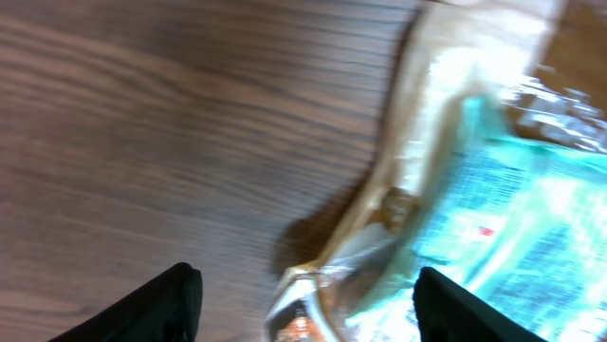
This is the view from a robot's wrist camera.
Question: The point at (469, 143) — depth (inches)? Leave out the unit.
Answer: 4.4

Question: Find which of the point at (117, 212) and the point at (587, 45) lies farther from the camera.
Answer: point at (117, 212)

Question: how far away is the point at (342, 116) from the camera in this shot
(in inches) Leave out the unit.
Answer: 5.8

